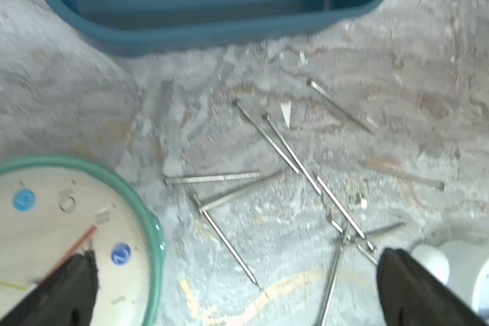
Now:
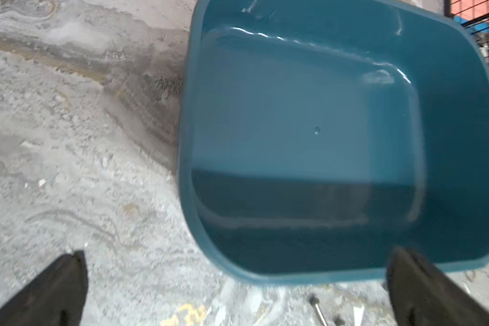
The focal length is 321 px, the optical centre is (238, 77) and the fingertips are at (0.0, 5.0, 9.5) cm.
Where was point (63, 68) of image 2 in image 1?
out of view
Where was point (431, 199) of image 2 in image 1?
[339, 1]
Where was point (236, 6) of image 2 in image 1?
out of view
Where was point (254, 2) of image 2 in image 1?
out of view
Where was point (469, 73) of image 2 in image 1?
out of view
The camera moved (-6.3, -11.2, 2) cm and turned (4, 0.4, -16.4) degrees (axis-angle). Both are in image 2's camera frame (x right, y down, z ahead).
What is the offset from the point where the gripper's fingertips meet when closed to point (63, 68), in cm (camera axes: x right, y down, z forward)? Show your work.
Same point in image 1: out of view, so can't triangulate
Depth ≈ 19.5 cm
Right of the camera = (x − centre x) × depth / focal length = (63 − 238) × 19.5 / 321 = -10.6 cm
Down from the camera = (y − centre y) × depth / focal length = (68 − 77) × 19.5 / 321 = -0.5 cm
From the fingertips = (right, down, depth) − fingertips = (-10.6, -0.5, 19.5) − (0.0, 5.0, 9.5) = (-10.6, -5.5, 10.0) cm
Is that point where the fingertips would close? no
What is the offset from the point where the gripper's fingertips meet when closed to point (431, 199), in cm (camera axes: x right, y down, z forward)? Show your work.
Same point in image 1: (339, 1)
Lens distortion: small, but non-square pixels can throw off triangulation
Depth ≈ 27.0 cm
Right of the camera ≈ 16.2 cm
Down from the camera ≈ 9.6 cm
From the fingertips = (right, down, depth) − fingertips = (16.2, 9.6, 27.0) − (0.0, 5.0, 9.5) = (16.2, 4.6, 17.5) cm
Is that point where the fingertips would close? no
